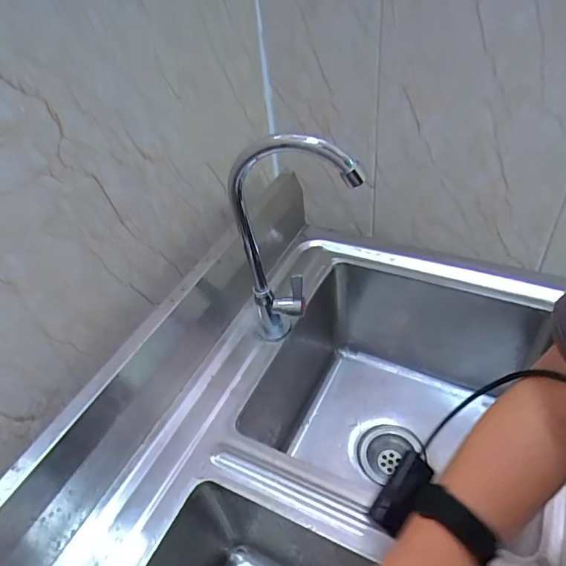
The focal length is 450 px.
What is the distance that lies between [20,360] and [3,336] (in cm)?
4.1

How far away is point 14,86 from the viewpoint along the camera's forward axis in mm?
426

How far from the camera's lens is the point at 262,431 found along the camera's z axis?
67.5 cm

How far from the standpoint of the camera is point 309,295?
76.7 centimetres

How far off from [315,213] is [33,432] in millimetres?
718

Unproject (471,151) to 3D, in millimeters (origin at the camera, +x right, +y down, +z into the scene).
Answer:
(333, -233, 802)

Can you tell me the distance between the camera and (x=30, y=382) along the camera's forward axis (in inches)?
21.00

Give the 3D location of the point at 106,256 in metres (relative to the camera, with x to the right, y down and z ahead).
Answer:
(-0.231, -0.034, 0.593)

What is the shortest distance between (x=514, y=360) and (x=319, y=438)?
1.202 feet

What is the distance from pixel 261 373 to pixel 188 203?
0.972 ft

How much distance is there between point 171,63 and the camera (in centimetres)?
56.3

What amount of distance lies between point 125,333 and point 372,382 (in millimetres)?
480

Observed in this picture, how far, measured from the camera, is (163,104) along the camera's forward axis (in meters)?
0.70

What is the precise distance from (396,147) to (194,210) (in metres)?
0.41

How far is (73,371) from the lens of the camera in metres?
0.58

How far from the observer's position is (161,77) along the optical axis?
0.61 meters

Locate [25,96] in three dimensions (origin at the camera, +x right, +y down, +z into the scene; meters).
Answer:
(-0.249, -0.180, 0.439)

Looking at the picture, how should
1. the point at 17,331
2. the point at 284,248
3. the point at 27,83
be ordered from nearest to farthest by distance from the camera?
the point at 27,83 < the point at 17,331 < the point at 284,248

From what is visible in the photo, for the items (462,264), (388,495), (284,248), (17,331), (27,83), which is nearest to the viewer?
(388,495)

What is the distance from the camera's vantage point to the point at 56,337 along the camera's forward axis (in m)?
0.55

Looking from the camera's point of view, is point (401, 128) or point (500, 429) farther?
point (401, 128)

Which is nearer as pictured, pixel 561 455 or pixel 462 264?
pixel 561 455
